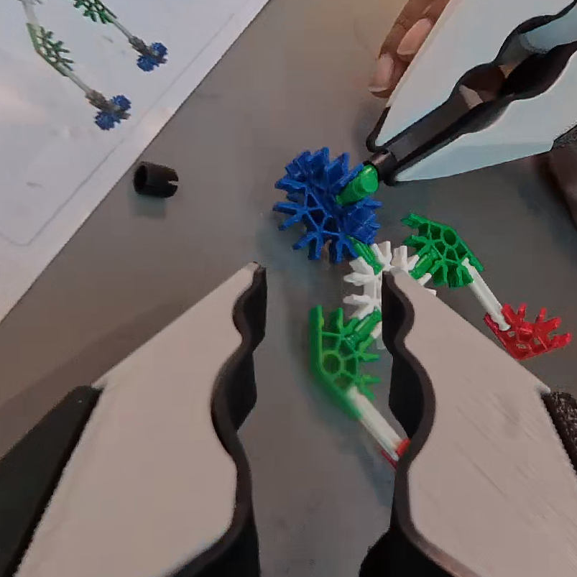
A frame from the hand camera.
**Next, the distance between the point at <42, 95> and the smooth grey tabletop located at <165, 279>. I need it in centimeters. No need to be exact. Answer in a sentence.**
distance from the point at <42, 95> to the smooth grey tabletop located at <165, 279> is roughly 6 centimeters

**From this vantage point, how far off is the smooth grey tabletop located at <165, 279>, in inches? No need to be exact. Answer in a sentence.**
From where the picture was taken, the smooth grey tabletop located at <165, 279> is about 7 inches away.

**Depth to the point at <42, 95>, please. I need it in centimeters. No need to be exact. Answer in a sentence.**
In camera coordinates, the point at <42, 95> has a depth of 17 centimeters.

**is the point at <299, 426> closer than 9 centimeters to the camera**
No

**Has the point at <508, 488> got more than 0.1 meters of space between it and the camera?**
No

